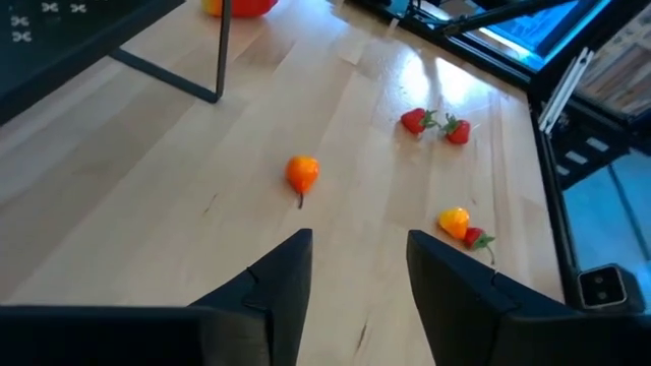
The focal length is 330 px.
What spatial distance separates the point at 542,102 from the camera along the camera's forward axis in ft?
2.070

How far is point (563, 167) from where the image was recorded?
0.728 m

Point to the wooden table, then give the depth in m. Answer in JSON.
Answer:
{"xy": [407, 75], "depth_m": 0.533}

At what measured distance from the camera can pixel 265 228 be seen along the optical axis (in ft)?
0.978

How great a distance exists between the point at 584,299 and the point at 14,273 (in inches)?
20.33

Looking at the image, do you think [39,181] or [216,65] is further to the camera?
[216,65]

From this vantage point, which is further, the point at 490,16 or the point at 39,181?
the point at 490,16

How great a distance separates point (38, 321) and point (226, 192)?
0.907 feet

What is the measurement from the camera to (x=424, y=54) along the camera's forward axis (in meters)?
0.594

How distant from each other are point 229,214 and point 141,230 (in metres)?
0.070

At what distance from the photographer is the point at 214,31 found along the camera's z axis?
429 mm

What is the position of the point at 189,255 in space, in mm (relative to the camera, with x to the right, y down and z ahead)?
(-111, 55, 262)

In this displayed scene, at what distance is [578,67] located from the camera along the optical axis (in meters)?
0.570

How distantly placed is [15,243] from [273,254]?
250 millimetres

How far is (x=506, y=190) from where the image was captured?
450 mm

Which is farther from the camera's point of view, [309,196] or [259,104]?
[259,104]

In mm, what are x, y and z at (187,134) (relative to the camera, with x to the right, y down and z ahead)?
(-140, -52, 326)

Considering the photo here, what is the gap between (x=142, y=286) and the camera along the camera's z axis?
0.783 feet
